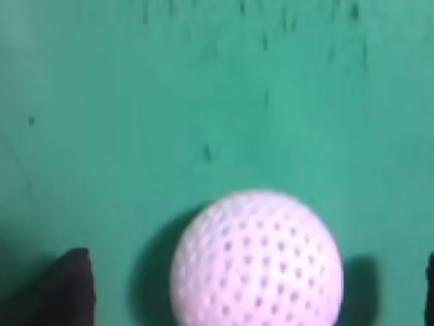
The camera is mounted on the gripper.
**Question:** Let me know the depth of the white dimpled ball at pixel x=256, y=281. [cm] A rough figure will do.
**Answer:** 12cm.

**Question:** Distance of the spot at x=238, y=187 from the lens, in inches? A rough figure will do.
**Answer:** 6in.

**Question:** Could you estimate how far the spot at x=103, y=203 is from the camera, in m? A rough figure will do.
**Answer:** 0.15m.

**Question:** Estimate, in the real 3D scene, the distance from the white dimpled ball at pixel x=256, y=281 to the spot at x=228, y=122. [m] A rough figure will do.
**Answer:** 0.04m.

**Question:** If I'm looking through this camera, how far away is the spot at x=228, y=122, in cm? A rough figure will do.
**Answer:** 14cm.

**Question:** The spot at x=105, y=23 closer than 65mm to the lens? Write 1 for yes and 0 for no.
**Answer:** 0

